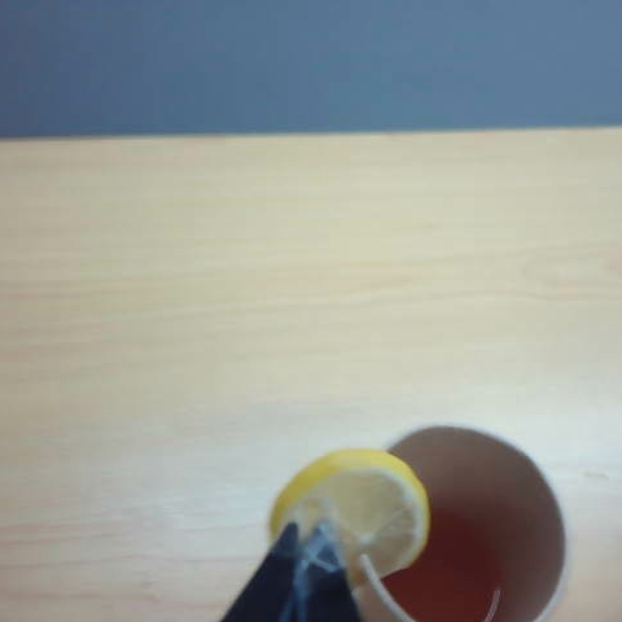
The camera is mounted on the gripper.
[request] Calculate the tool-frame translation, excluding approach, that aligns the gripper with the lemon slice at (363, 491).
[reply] 0.9 centimeters to the right; 6.1 centimeters down
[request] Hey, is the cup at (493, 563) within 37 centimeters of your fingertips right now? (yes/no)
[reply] Yes
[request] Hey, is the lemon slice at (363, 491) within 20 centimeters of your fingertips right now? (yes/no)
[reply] Yes
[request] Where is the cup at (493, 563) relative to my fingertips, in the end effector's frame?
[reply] 6.3 centimeters to the right; 12.9 centimeters down; 9.9 centimeters forward
